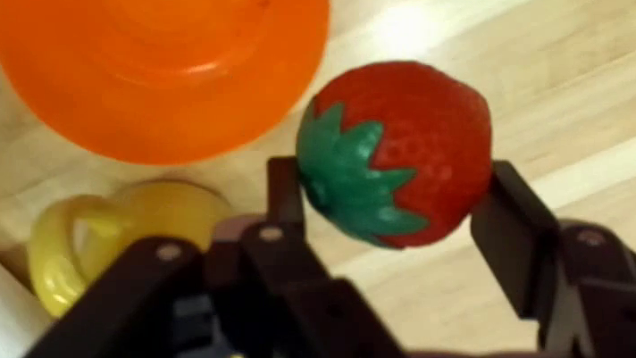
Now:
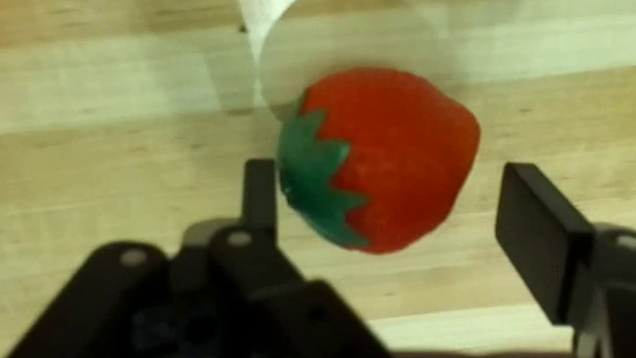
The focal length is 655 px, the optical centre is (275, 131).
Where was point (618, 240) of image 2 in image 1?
on the gripper
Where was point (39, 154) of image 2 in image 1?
hidden
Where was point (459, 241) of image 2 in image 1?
out of view
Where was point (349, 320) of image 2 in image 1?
on the gripper
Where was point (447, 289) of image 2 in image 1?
out of view
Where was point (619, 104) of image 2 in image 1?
out of view
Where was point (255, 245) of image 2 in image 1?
on the gripper
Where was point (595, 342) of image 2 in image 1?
on the gripper
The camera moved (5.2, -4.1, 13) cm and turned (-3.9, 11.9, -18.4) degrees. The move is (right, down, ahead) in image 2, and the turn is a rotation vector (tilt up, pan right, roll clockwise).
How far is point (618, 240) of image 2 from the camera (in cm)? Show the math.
Match in image 1: it moves with the camera, so can't triangulate
Depth ≈ 12.3 cm
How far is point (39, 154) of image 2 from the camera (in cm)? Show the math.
Match in image 1: hidden, so can't triangulate
Depth ≈ 18.0 cm
